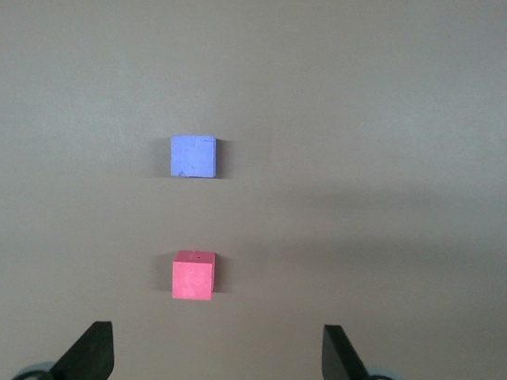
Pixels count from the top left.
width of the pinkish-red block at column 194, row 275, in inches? Approx. 2.5 in.
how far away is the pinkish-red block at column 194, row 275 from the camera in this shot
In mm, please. Approx. 539 mm.
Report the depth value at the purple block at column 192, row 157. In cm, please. Approx. 51.2 cm.
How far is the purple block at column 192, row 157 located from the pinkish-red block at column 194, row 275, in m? Approx. 0.177 m.
